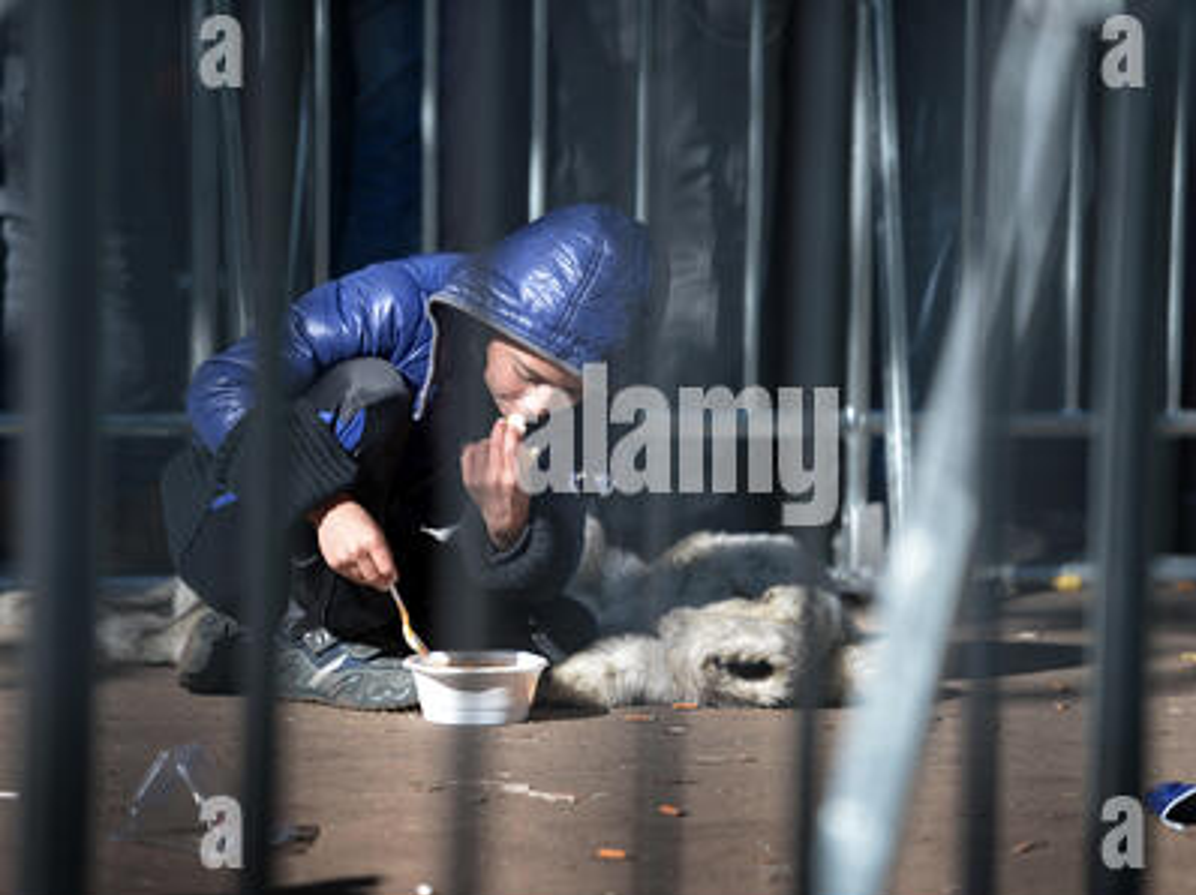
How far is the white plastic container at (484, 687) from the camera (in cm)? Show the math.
Opposite edges: (403, 665), (548, 665)
Physical size ≈ 15.8 cm
Apparent size = 548 − 403 = 145 px
Focal length ≈ 12440 px
Depth = focal length × physical size / apparent size = 12440 × 15.8 / 145 = 1355.5 cm
